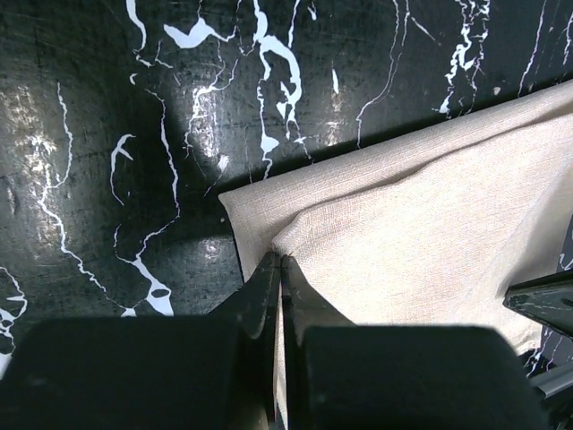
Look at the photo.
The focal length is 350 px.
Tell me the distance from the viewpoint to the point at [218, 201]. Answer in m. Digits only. 0.150
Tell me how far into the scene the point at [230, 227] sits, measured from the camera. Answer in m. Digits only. 0.158
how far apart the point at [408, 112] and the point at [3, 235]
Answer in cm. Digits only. 17.8
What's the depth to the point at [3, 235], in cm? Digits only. 12.3
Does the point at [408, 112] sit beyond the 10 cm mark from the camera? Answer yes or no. Yes.
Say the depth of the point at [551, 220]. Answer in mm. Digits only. 250
